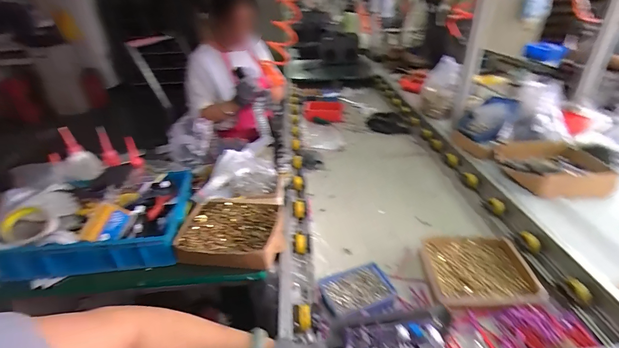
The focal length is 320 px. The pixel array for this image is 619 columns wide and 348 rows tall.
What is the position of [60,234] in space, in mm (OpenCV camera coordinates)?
(-511, 123, 655)

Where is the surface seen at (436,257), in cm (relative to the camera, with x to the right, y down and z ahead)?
(30.2, 20.0, 76.2)

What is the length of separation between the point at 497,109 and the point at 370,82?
3.243 ft

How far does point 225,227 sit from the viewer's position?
76.1 cm

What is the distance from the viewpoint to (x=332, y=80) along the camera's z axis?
6.848ft

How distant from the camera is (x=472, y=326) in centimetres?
64.3

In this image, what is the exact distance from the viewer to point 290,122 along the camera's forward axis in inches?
63.35

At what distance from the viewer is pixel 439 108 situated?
1.36 metres

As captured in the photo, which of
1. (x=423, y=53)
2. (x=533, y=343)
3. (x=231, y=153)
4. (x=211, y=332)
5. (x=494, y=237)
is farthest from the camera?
(x=423, y=53)

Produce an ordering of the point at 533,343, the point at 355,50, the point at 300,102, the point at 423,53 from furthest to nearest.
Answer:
the point at 355,50
the point at 423,53
the point at 300,102
the point at 533,343

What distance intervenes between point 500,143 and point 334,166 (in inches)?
23.03

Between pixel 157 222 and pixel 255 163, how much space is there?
29.3cm

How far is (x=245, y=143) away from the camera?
1115 millimetres

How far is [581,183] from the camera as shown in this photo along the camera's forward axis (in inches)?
32.58

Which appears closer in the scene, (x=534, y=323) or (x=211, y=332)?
(x=211, y=332)

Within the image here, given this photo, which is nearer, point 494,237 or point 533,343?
point 533,343

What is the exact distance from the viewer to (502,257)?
2.555 ft

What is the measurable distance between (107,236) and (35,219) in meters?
0.19

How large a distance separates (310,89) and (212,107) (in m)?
0.75

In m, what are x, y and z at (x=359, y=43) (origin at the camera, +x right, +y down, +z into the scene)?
(0.375, -0.983, 2.399)

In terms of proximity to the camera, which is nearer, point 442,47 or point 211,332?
point 211,332

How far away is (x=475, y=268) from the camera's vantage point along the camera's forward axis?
29.02 inches

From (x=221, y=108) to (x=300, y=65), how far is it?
1295 mm
